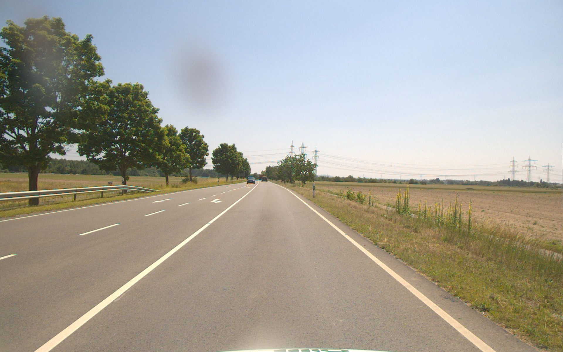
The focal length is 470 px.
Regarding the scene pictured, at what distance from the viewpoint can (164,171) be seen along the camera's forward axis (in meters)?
56.4

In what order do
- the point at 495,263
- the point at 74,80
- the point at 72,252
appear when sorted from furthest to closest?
the point at 74,80 > the point at 72,252 > the point at 495,263

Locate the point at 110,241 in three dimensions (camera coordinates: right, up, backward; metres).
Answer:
(-4.07, -1.50, -10.98)

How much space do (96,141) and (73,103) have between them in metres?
14.2

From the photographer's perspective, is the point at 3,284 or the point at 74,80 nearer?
the point at 3,284

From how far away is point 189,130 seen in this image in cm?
7183

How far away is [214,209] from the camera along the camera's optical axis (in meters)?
21.9

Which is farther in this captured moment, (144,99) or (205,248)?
(144,99)

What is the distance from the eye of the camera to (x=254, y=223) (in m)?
15.2

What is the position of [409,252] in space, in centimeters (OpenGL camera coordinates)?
(243, -149, -934)

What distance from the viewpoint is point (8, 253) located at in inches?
366

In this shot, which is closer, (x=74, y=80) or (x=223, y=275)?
(x=223, y=275)

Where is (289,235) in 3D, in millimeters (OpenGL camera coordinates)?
(97, -1537, -12267)

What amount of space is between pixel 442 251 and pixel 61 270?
712cm

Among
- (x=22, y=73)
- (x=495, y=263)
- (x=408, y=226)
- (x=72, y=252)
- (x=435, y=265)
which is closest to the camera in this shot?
(x=435, y=265)

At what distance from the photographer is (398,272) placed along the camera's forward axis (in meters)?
7.62

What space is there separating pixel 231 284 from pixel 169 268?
1.67 metres

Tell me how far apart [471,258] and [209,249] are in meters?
5.12

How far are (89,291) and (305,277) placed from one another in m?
3.03

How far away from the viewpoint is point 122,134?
38.7 meters

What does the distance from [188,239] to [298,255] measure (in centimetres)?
331

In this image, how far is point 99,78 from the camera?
86.1ft

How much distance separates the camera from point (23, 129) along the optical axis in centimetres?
2455
